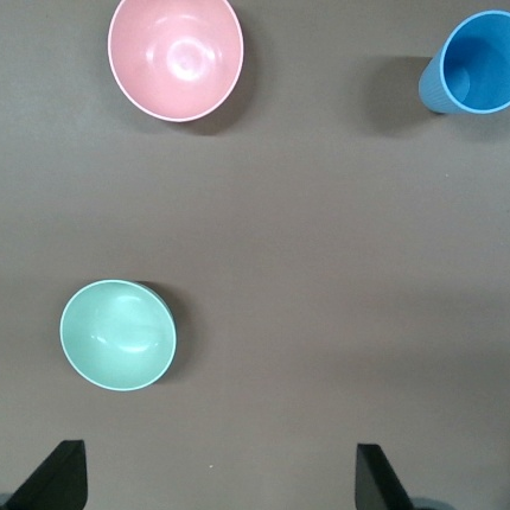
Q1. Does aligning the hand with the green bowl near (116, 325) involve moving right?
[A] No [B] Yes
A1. A

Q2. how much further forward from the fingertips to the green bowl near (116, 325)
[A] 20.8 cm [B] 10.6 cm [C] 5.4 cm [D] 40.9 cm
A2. D

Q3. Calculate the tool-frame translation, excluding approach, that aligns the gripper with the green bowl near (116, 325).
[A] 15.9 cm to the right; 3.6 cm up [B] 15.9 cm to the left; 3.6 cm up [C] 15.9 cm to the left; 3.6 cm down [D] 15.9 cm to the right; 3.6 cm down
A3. C

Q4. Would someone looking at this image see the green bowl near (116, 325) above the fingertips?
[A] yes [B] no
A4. A

